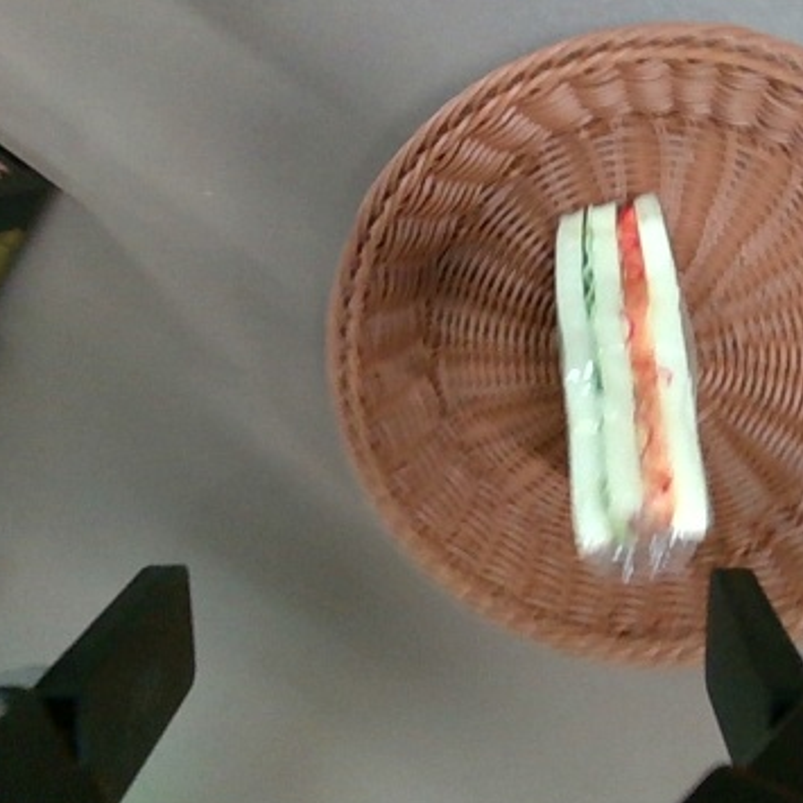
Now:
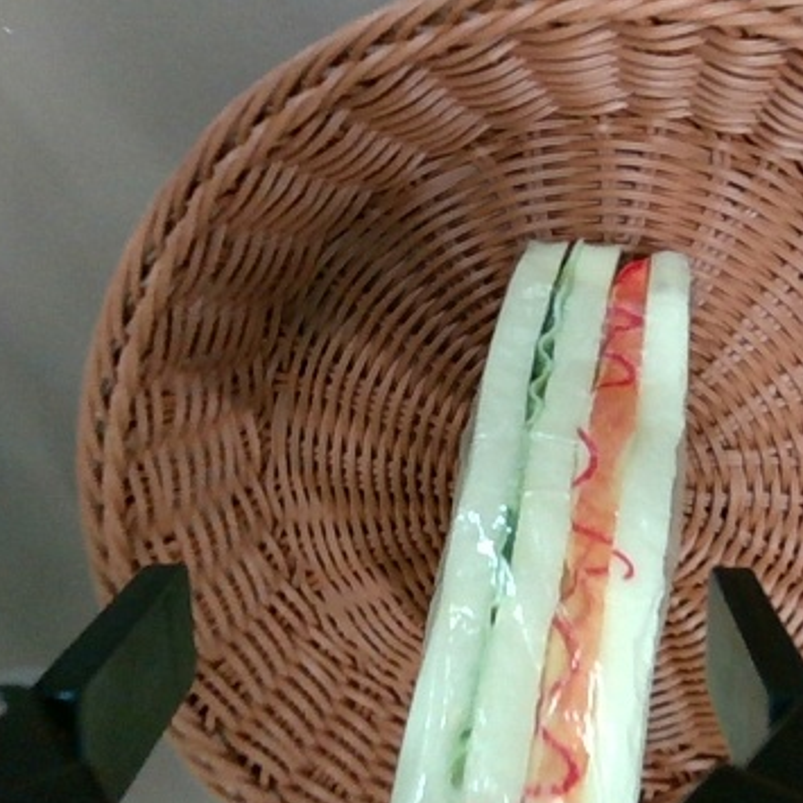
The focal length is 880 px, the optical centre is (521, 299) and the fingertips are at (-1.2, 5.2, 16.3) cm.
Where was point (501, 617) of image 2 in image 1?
[606, 421]
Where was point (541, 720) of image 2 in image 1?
[642, 464]
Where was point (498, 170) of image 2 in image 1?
[529, 180]
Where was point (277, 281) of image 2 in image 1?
[418, 289]
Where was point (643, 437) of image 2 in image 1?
[656, 304]
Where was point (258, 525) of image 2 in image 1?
[453, 447]
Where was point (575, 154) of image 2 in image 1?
[572, 155]
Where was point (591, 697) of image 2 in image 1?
[665, 445]
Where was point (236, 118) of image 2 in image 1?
[373, 200]
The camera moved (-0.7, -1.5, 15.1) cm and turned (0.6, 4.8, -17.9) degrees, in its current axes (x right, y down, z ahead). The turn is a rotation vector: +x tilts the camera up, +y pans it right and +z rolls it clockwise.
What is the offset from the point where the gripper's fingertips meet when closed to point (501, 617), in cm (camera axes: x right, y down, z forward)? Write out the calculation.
Match in image 1: (606, 421)
Lens distortion: small
With the camera's turn undone = (606, 421) rotated by (-0.6, -4.8, 17.9) degrees = (490, 439)
Disparity in y = 439 - 617 = -178 px
Pixels from centre = 439 - 299 = 140 px
Depth = (focal length * move down - pixels from centre * move ahead) / disparity = (880 * (-1.5) - 140 * 15.1) / (-178) = (-1320 - 2114) / (-178) = -3434 / (-178) = 19.3 cm
Right of the camera = (x - centre x) * depth / focal length = (501 - 521) * 19.3 / 880 = -0.4 cm
Down from the camera = (y - centre y) * depth / focal length = (617 - 299) * 19.3 / 880 = 7.0 cm
Offset = (right, down, depth) - fingertips = (-0.4, 7.0, 19.3) - (-1.2, 5.2, 16.3) = (0.8, 1.8, 3.0) cm
Would closing now pinch that exact spot? no
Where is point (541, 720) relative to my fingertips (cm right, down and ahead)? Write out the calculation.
Match in image 1: (642, 464)
Lens distortion: small
With the camera's turn undone = (642, 464) rotated by (-0.6, -4.8, 17.9) degrees = (511, 490)
Disparity in y = 490 - 720 = -230 px
Pixels from centre = 490 - 299 = 191 px
Depth = (focal length * move down - pixels from centre * move ahead) / disparity = (880 * (-1.5) - 191 * 15.1) / (-230) = (-1320 - 2884.1) / (-230) = -4204.1 / (-230) = 18.3 cm
Right of the camera = (x - centre x) * depth / focal length = (541 - 521) * 18.3 / 880 = 0.4 cm
Down from the camera = (y - centre y) * depth / focal length = (720 - 299) * 18.3 / 880 = 8.8 cm
Offset = (right, down, depth) - fingertips = (0.4, 8.8, 18.3) - (-1.2, 5.2, 16.3) = (1.6, 3.6, 2.0) cm
Would closing now pinch that exact spot? no
